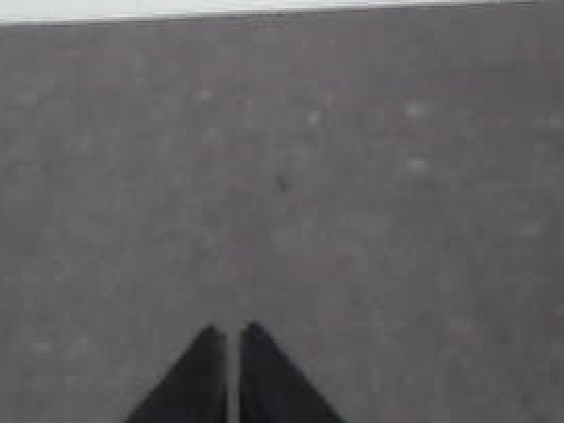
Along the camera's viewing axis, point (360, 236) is 463 mm out.
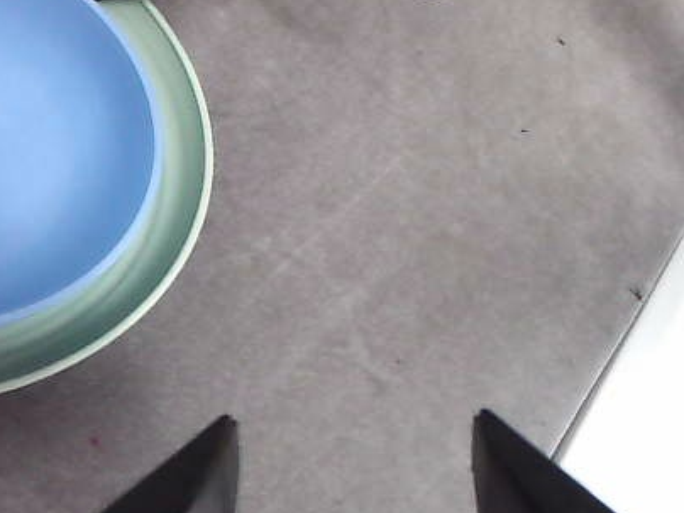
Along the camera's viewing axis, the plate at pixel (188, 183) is 294 mm out.
